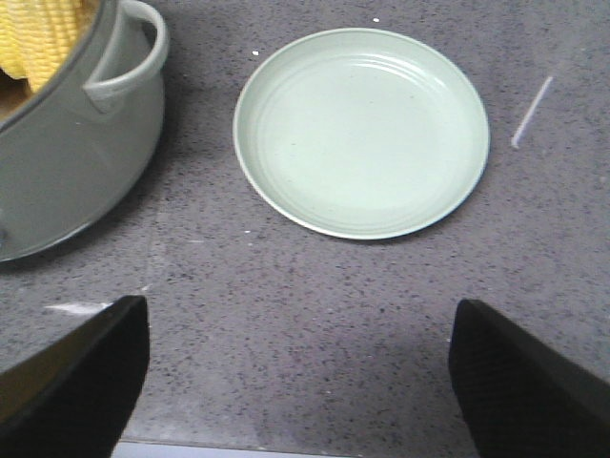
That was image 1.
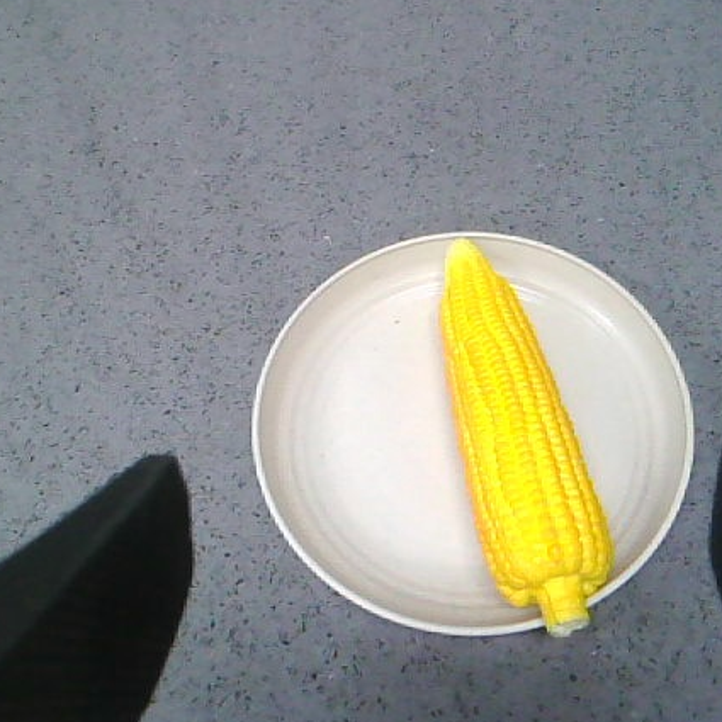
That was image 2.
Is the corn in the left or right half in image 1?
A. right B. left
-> B. left
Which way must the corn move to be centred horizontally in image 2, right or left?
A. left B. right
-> A. left
